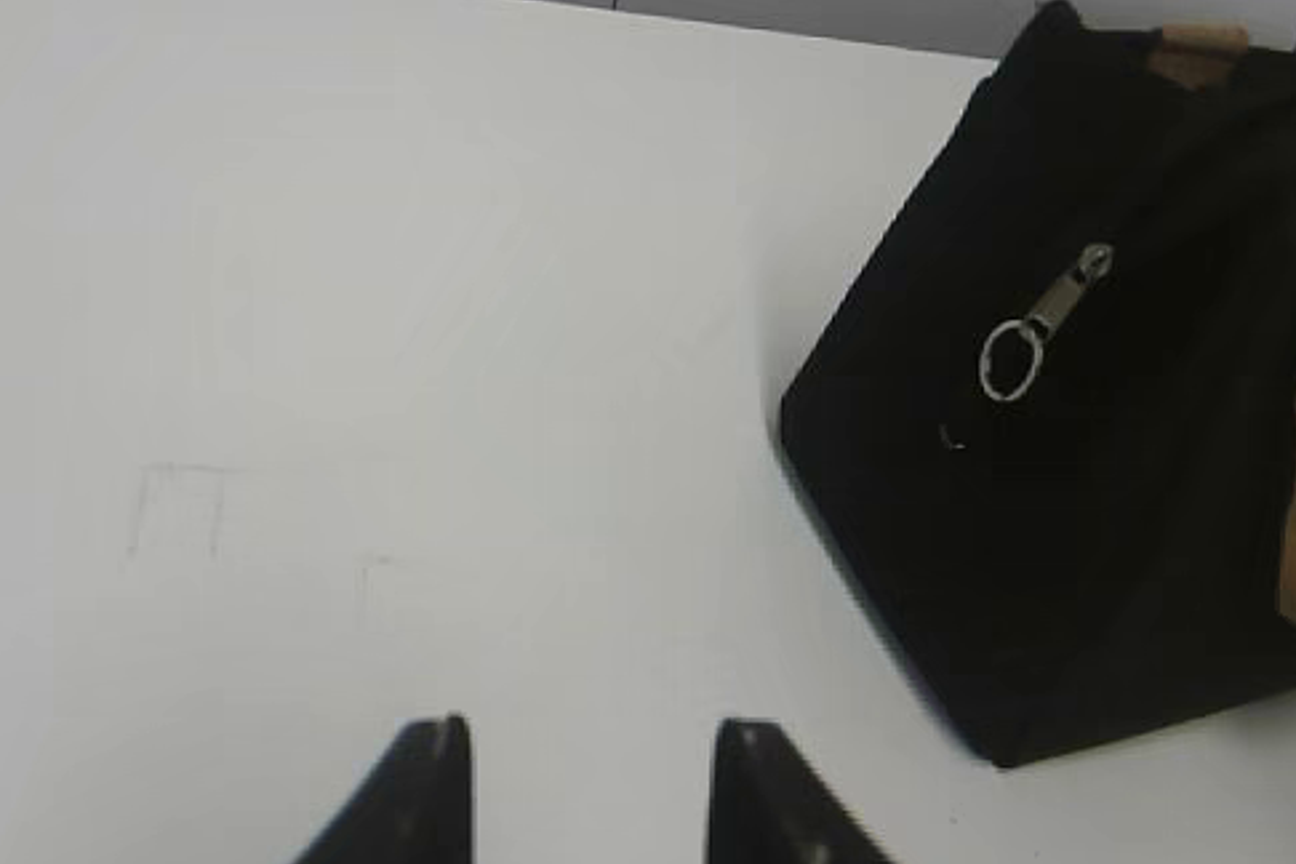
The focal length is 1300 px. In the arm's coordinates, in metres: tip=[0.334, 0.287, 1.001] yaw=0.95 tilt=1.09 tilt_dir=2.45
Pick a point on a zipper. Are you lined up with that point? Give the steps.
Zipper: at (1046, 324)
Going straight down, the gripper lands: below the picture
Gap right in the picture ≈ 0.148 m
Gap up in the picture ≈ 0.224 m
Picture right, in the arm's axes = (cos(yaw), sin(yaw)) = (cos(0.95), sin(0.95)) = (0.582, 0.813)
Picture up, in the arm's axes = (-sin(yaw), cos(yaw)) = (-0.813, 0.582)
Move = gap right * picture right + gap up * picture up = 0.148 * (0.582, 0.813) + 0.224 * (-0.813, 0.582) = (-0.096, 0.251) m
Goal = tip + move = (0.334, 0.287) + (-0.096, 0.251) = (0.238, 0.538) m
Length of the move = sqrt((-0.096)^2 + 0.251^2) = 0.269 m
Lined up (within 0.02 m)? 0.269 >= 0.02, so no
